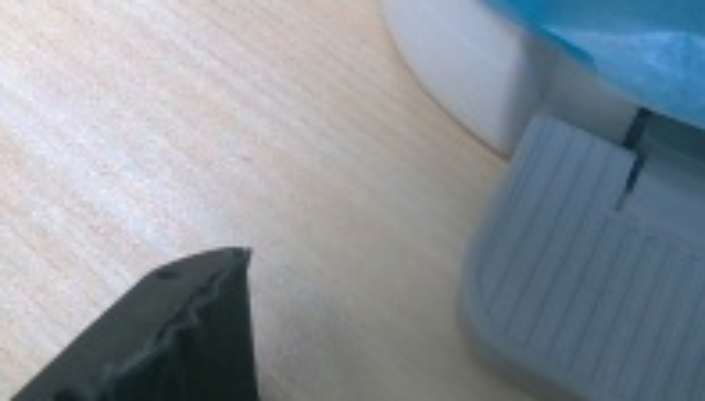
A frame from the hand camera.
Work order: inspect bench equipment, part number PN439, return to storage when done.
**Report the depth value at the spot at x=263, y=134.**
0.133 metres

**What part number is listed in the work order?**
PN439

**Determine whether the spot at x=295, y=374 is positioned farther from the camera than the spot at x=495, y=324. True or false?**
True

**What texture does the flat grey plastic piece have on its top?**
It has a series of parallel raised ridges or grooves.

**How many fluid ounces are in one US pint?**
16 fluid ounces

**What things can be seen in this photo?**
A grey plastic piece, a rounded white object with something blue on top, and a dark gripper finger are visible over a light wood-look surface.

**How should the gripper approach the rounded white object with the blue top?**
Slowly and gently, without knocking it

**camera to the spot at x=391, y=205 longer than camera to the ribbed grey pedal at pixel x=674, y=334? True or false?**
True

